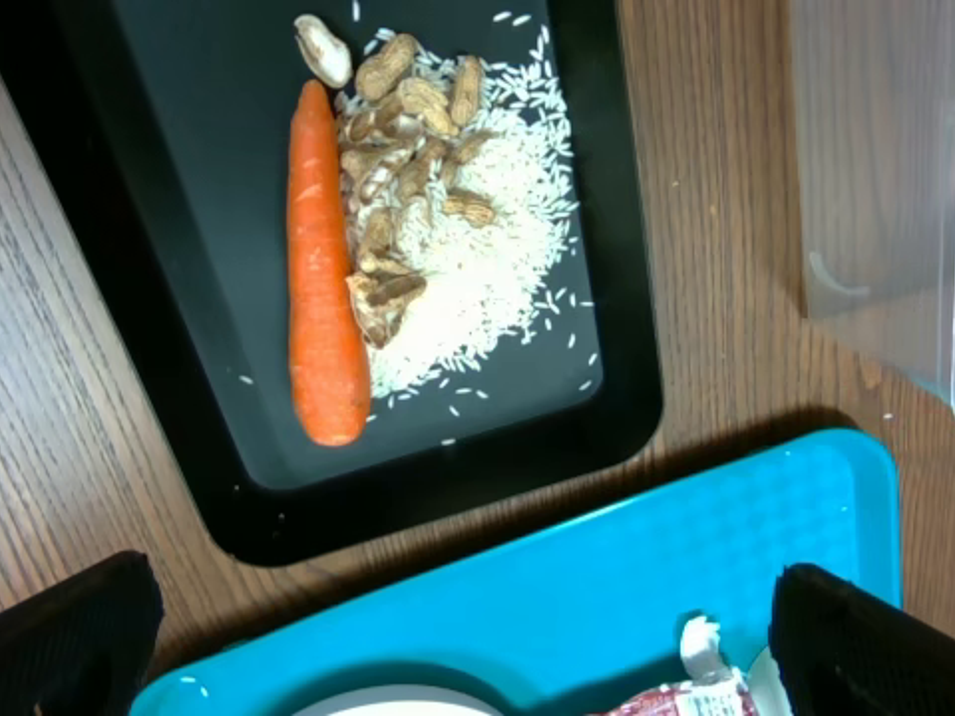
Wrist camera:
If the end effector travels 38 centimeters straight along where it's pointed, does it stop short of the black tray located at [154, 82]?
nope
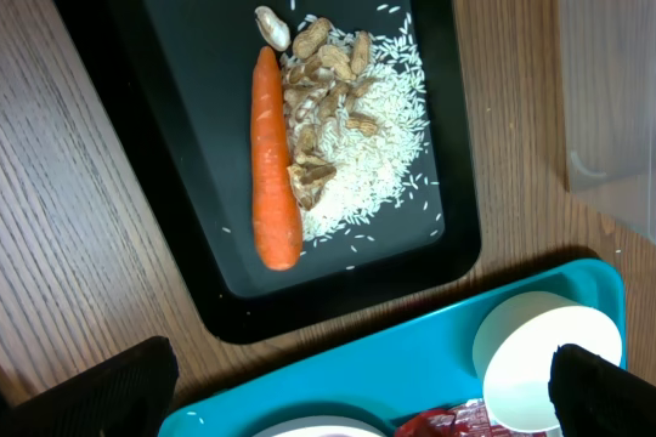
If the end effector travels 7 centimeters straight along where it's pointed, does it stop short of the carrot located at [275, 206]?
yep
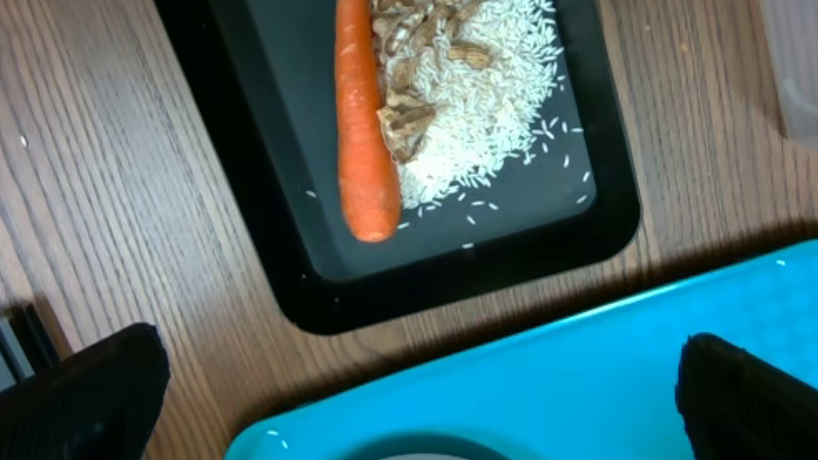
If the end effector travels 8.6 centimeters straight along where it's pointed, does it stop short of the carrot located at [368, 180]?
yep
